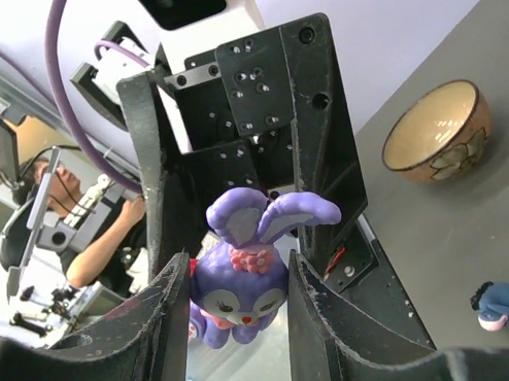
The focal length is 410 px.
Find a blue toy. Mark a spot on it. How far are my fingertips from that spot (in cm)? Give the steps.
Where the fingertips would meet: pixel (243, 260), depth ≈ 14.9 cm
Blue toy: pixel (502, 305), depth ≈ 30.7 cm
Forward = object depth − fingertip depth = 30.7 − 14.9 = 15.8 cm
Right of the fingertips ≈ 19.5 cm
Down from the fingertips ≈ 5.7 cm
Distance = √(forward² + right² + down²) = √(15.8² + 19.5² + 5.7²) = 25.7 cm
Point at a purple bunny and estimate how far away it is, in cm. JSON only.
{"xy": [240, 276], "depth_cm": 13.1}
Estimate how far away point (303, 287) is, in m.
0.107
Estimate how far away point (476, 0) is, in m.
0.704
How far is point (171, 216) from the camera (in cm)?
20.0
